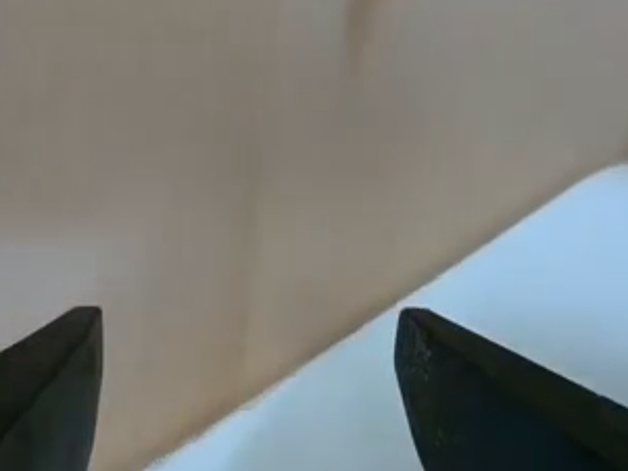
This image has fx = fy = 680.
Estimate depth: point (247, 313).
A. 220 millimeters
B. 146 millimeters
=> B. 146 millimeters
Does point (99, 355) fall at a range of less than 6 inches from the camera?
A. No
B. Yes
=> B. Yes
